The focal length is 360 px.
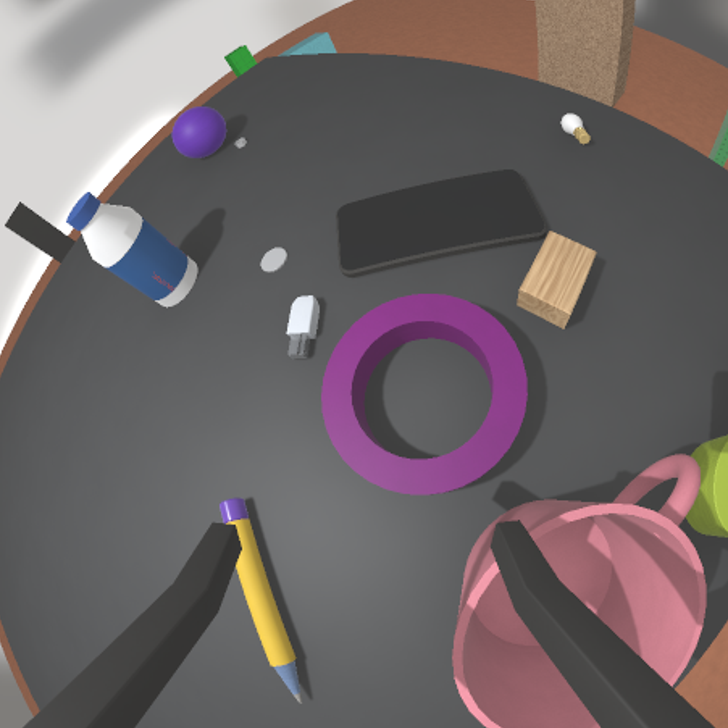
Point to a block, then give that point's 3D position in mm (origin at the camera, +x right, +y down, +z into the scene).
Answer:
(556, 280), at (111, -50, 186)

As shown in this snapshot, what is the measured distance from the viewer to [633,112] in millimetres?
1341

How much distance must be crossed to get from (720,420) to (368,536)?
0.232 metres

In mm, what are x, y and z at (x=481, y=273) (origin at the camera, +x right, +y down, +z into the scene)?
(77, -60, 225)

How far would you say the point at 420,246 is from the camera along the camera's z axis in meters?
0.236

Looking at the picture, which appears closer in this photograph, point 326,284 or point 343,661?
point 343,661

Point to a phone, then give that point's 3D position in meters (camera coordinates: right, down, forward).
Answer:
[436, 221], at (0.051, -0.101, 0.240)

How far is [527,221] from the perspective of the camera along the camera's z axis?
21.9cm

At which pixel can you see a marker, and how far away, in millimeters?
(262,596), 178 millimeters

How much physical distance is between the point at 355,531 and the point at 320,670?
0.099 m

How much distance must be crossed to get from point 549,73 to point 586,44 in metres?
0.359

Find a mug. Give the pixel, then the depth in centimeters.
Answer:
(607, 578), 13.7 centimeters

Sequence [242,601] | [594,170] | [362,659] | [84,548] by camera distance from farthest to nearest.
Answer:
[84,548] → [594,170] → [242,601] → [362,659]

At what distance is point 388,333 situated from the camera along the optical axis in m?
0.205

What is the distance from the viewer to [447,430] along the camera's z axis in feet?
0.648

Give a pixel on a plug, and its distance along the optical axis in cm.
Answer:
(302,325), 23.8 cm

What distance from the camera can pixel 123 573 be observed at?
22.8 centimetres

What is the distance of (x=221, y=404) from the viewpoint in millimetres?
251

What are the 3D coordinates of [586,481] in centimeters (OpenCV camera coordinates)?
(12.2, 6.3, 16.3)

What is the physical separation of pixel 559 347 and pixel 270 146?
1.222 feet

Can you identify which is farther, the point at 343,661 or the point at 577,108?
the point at 577,108

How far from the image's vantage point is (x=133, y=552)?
0.761 ft
